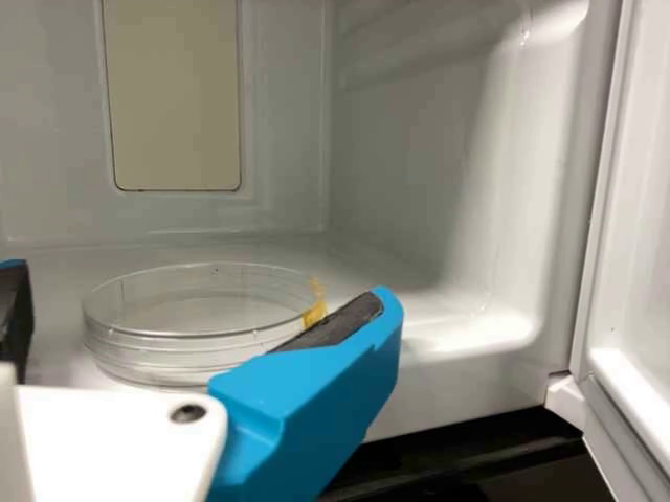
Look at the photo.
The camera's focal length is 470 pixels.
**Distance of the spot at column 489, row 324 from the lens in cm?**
16.3

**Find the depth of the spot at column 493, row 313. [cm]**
17.0

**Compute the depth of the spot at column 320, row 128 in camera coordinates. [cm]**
35.3

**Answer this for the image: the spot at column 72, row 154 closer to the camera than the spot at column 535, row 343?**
No.

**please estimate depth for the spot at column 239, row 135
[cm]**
34.3

